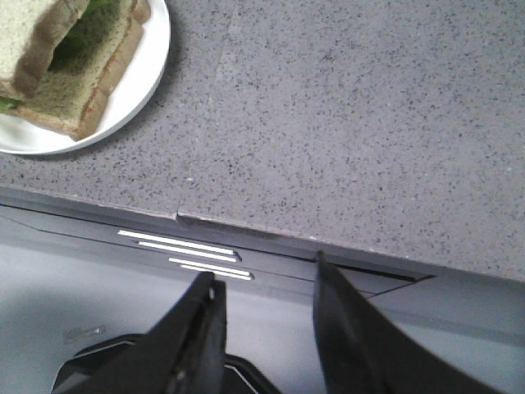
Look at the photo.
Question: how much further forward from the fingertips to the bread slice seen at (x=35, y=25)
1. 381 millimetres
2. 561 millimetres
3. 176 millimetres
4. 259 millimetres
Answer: 3

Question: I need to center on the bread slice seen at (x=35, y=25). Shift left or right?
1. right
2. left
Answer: 2

